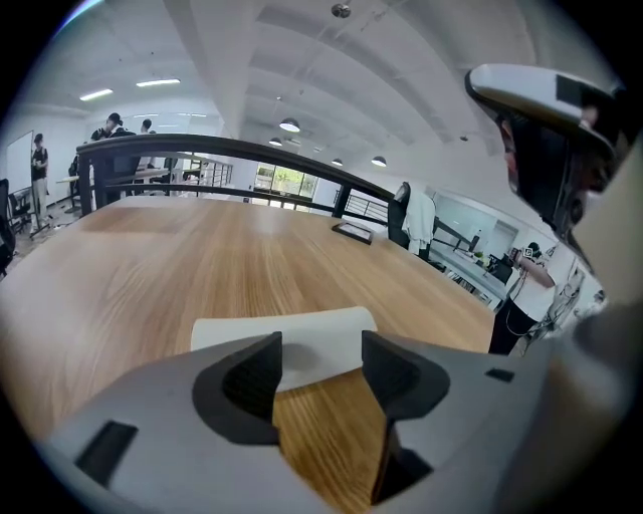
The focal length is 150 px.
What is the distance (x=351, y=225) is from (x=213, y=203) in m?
0.621

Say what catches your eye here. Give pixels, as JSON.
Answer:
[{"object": "case", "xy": [300, 337]}]

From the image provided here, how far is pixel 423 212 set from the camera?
32.98 inches

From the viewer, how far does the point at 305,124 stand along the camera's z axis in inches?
174.29

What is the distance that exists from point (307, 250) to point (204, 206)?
462 mm

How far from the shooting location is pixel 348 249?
16.80 inches

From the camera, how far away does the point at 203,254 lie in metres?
0.227

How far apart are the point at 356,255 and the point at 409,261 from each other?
9.74 inches

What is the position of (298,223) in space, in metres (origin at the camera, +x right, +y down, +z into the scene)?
(-0.086, -0.126, 0.549)

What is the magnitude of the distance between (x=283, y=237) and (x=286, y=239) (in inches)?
0.49

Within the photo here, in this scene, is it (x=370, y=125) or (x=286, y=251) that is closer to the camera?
(x=286, y=251)

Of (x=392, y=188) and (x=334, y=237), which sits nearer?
(x=334, y=237)

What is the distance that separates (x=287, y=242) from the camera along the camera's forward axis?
0.361m

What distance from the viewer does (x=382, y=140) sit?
437.4 cm

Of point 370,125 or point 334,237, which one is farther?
point 370,125

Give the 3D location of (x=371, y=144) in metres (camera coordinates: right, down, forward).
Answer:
(1.852, -4.289, 4.793)

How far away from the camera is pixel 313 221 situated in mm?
639

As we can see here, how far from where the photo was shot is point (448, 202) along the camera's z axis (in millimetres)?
4556
